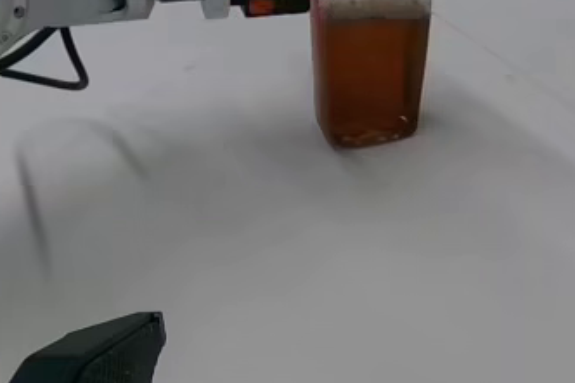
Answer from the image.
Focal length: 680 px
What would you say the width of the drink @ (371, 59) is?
5.8 cm

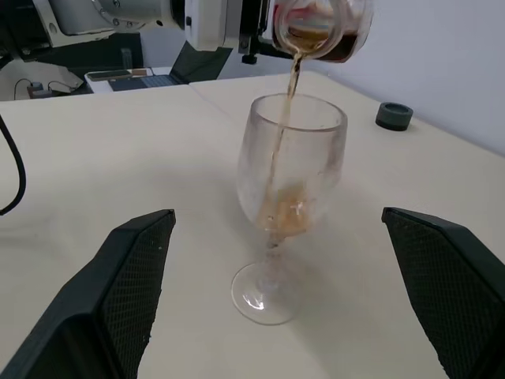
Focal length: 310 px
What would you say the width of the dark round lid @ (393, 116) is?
6.0 cm

